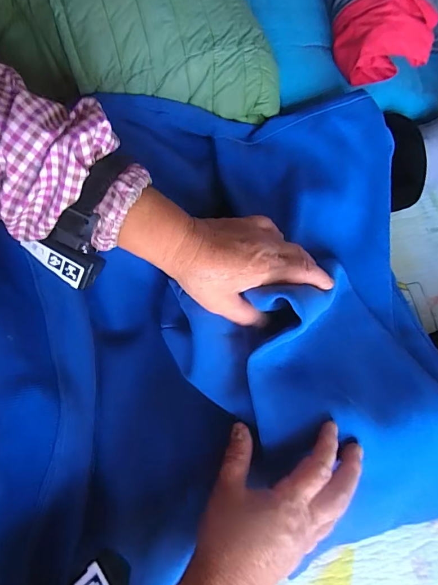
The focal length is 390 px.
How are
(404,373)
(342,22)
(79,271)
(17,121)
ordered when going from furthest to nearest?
(342,22) > (404,373) > (79,271) > (17,121)

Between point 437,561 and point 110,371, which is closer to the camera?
point 110,371

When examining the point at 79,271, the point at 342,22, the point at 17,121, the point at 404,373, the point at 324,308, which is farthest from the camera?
the point at 342,22

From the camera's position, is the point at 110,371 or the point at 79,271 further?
the point at 110,371

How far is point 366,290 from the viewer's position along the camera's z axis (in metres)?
0.43

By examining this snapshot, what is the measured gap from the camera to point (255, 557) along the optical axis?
0.958 ft

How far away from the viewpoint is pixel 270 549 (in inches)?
11.69

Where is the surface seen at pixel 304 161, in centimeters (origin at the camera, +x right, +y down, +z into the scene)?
(9.7, -15.8, 43.6)

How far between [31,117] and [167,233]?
4.92 inches

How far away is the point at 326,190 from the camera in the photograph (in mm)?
437

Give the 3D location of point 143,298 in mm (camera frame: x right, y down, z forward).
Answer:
(-77, -1, 390)

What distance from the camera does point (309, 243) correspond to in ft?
1.43

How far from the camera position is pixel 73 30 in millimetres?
342

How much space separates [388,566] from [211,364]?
0.34 metres

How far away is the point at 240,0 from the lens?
41.6 centimetres

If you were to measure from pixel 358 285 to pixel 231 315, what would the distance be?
6.78 inches

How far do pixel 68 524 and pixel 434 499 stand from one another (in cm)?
33.9

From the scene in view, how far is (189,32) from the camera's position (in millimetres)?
369

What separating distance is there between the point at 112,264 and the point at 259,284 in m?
0.15

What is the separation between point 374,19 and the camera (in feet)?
1.42

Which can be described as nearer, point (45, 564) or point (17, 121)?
point (17, 121)

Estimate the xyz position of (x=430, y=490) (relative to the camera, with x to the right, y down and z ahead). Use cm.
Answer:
(19.7, 17.7, 41.2)

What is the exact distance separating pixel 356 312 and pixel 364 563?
0.29 metres
